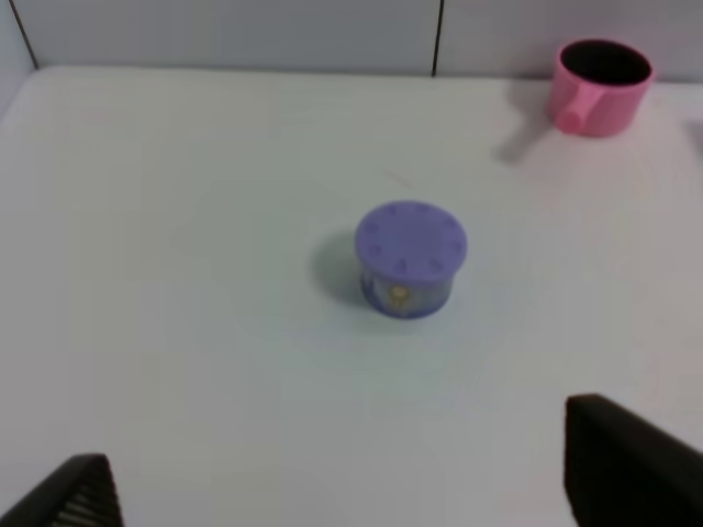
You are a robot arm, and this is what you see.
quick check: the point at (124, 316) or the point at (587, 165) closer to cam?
the point at (124, 316)
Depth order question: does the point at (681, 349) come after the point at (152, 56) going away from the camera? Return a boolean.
false
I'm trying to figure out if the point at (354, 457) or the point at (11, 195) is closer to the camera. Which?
the point at (354, 457)
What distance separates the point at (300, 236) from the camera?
about 47 centimeters
